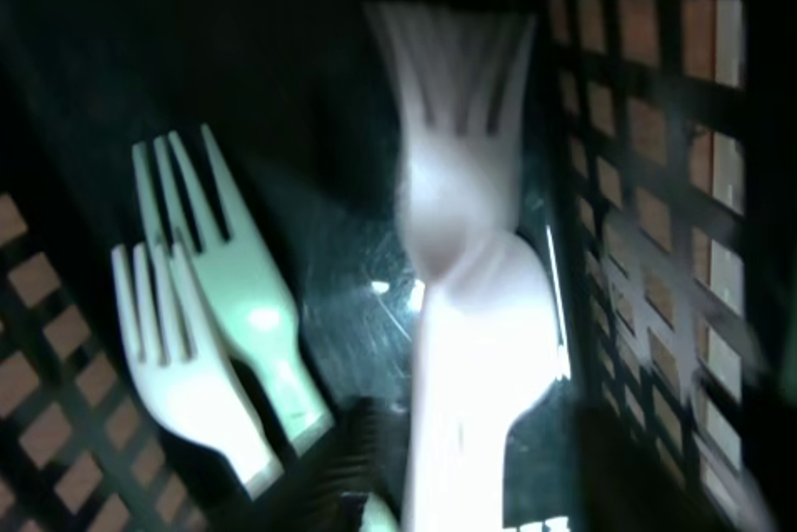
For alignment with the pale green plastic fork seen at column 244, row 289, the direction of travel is left.
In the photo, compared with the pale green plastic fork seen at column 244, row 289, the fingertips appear lower.
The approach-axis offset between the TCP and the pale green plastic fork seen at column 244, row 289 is 3.1 cm.
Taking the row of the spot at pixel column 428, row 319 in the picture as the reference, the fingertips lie below it.
